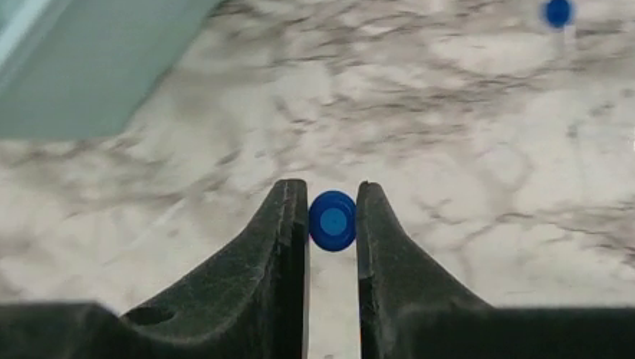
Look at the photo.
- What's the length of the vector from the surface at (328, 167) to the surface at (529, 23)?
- 14.8cm
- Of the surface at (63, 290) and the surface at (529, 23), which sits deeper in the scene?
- The surface at (63, 290)
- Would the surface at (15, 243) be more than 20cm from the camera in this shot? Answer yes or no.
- Yes
